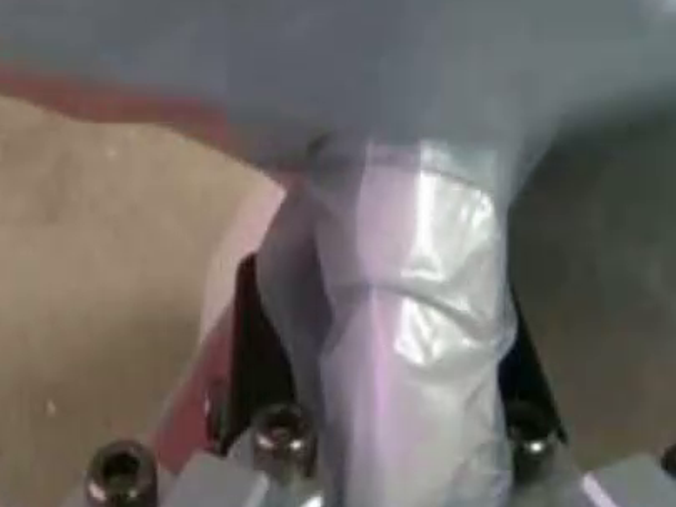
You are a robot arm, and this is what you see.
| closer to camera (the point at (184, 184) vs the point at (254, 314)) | the point at (254, 314) |
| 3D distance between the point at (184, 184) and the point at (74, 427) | 11.9 centimetres |
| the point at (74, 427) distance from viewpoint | 38.4 centimetres |
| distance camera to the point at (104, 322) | 40.7 centimetres |
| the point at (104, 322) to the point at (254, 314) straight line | 30.6 centimetres |
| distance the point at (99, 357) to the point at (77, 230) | 5.7 centimetres |
